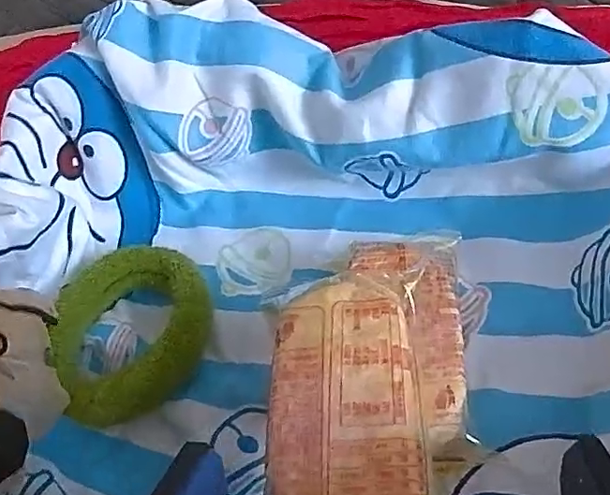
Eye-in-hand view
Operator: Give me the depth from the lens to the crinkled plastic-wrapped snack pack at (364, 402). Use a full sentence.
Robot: The crinkled plastic-wrapped snack pack at (364, 402) lies at roughly 5.4 inches from the camera.
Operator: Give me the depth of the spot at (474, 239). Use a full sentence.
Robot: The spot at (474, 239) lies at roughly 9.0 inches from the camera.
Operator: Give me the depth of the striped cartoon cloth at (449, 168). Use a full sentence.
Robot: The striped cartoon cloth at (449, 168) lies at roughly 9.3 inches from the camera.
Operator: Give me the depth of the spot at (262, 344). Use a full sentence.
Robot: The spot at (262, 344) lies at roughly 8.6 inches from the camera.
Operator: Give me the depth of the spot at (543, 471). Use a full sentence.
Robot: The spot at (543, 471) lies at roughly 6.4 inches from the camera.
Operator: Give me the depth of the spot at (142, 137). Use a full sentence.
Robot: The spot at (142, 137) lies at roughly 10.0 inches from the camera.
